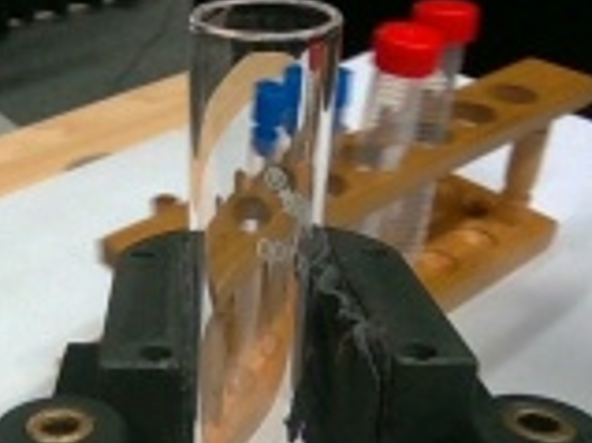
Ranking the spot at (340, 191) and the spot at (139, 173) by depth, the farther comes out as the spot at (139, 173).
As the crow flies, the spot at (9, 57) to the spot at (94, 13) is 42.9cm.
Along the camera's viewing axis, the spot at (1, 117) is 181.9cm out.
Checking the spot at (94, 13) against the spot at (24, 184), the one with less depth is the spot at (24, 184).
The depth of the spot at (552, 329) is 36.1cm.
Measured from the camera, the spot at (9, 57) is 218.1cm away.
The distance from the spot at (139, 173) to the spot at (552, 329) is 22.5cm.
